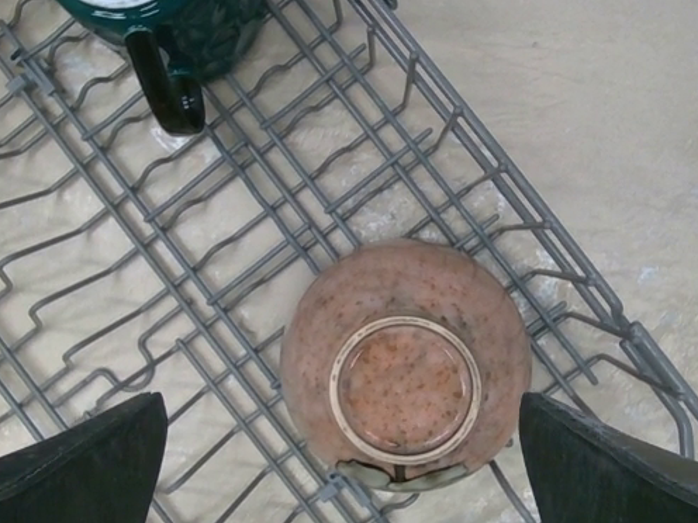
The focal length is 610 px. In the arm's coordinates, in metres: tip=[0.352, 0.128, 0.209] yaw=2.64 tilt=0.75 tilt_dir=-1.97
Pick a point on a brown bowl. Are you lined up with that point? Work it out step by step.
Brown bowl: at (407, 357)
Going straight down, the gripper lands at: (367, 338)
Gap right in the image ≈ 0.017 m
Gap up in the image ≈ -0.009 m
Image right, in the arm's axes = (cos(yaw), sin(yaw)) = (cos(2.64), sin(2.64)) = (-0.877, 0.481)
Image up, in the arm's axes = (-sin(yaw), cos(yaw)) = (-0.481, -0.877)
Move = gap right * image right + gap up * image up = 0.017 * (-0.877, 0.481) + (-0.009) * (-0.481, -0.877) = (-0.011, 0.016) m
New position = tip + move = (0.352, 0.128) + (-0.011, 0.016) = (0.341, 0.144) m
Distance to move = sqrt((-0.011)^2 + 0.016^2) = 0.019 m
Lined up (within 0.02 m)? 0.019 < 0.02, so yes
